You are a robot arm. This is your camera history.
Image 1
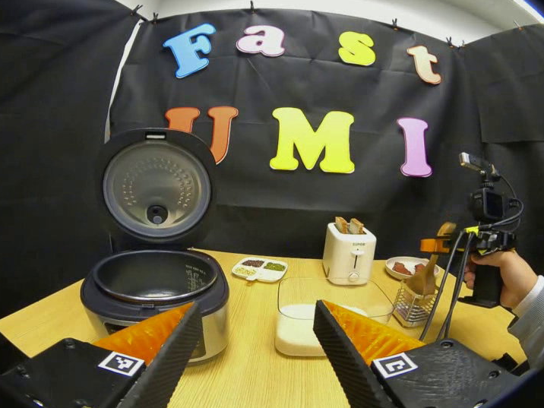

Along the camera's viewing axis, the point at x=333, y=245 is 61.2 centimetres out.
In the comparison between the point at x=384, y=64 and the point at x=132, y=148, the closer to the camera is the point at x=132, y=148.
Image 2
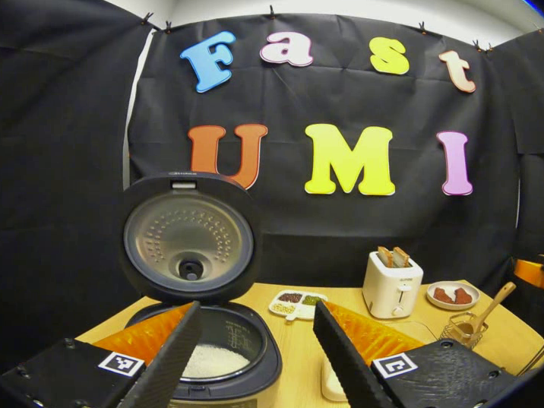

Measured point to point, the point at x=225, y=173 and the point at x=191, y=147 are 18.6 centimetres apart.
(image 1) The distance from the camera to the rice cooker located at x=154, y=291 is 38.6 centimetres.
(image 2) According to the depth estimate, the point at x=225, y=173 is 85.6 centimetres from the camera.
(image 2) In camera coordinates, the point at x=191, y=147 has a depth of 86.5 centimetres.
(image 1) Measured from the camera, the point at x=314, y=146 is 89.2 centimetres away.
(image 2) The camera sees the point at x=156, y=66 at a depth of 85.0 centimetres.
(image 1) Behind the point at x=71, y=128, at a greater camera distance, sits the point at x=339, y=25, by 17.0 centimetres.
